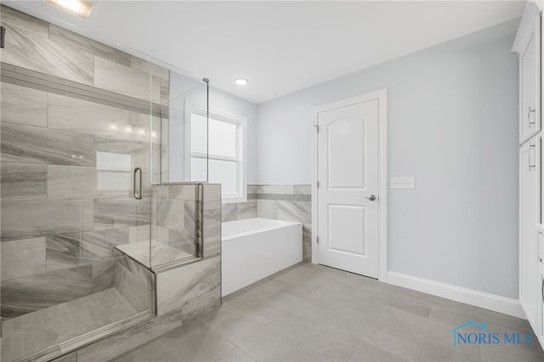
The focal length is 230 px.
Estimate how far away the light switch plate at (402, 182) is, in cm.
243.0
